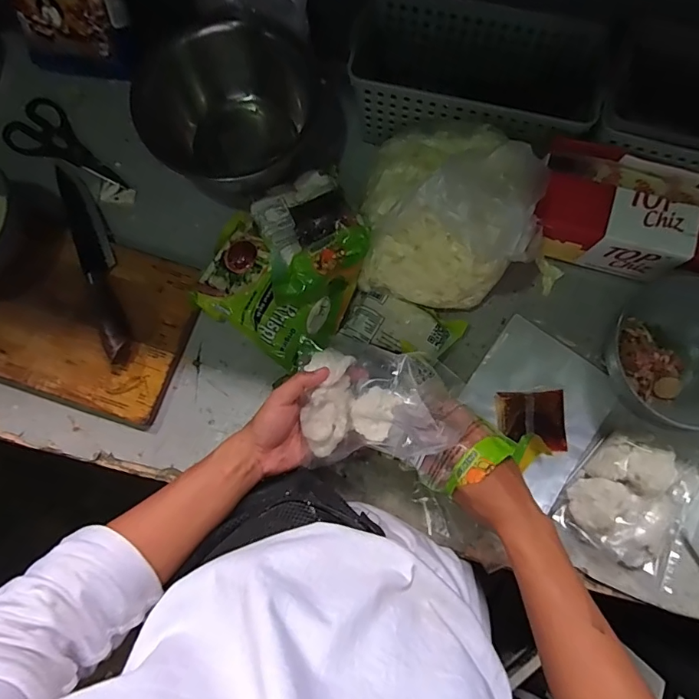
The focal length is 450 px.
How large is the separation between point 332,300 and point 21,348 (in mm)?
377

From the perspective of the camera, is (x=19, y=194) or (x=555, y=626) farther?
(x=19, y=194)

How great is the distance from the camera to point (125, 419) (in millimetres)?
529

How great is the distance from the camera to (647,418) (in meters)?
0.523

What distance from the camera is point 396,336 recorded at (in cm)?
52.5

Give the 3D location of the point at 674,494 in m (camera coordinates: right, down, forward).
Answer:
(0.350, 0.156, 0.473)

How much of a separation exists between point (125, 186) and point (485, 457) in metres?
0.564

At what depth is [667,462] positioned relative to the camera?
47.3 cm

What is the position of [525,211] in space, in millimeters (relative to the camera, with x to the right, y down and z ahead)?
(162, -126, 412)

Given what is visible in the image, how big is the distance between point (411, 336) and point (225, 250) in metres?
0.246

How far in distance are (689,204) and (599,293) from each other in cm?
12.7

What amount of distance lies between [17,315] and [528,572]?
62.8cm

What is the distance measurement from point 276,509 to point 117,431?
252mm

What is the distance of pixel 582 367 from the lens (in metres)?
0.532

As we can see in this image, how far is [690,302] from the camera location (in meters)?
0.508

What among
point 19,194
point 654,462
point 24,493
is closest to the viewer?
point 654,462

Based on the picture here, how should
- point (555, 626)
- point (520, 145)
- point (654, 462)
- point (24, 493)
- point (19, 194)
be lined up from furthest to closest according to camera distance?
1. point (24, 493)
2. point (19, 194)
3. point (654, 462)
4. point (520, 145)
5. point (555, 626)

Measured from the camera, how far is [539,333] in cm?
54.2

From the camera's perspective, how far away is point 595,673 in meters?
0.332

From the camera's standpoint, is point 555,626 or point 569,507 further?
point 569,507

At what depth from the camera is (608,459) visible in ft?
1.607

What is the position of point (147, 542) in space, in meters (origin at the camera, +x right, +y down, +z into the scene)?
(-0.170, 0.162, 0.381)

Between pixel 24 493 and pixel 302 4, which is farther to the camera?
pixel 24 493
